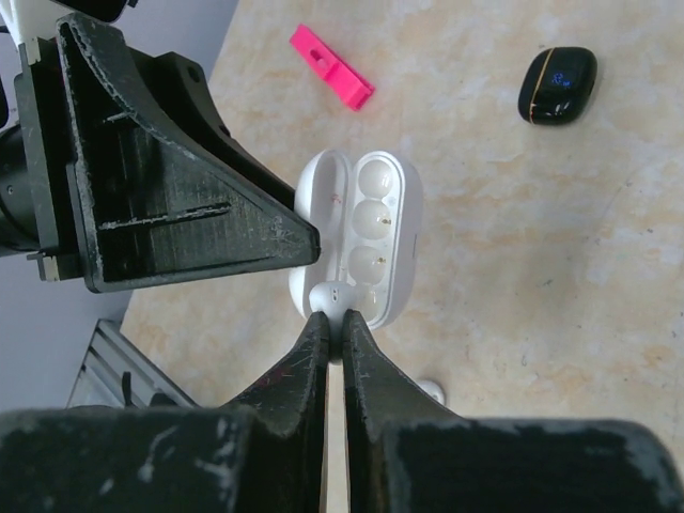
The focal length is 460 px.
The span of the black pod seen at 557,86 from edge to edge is 1.7 inches.
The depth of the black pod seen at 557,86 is 11.8 inches.
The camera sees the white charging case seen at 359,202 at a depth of 6.6 inches.
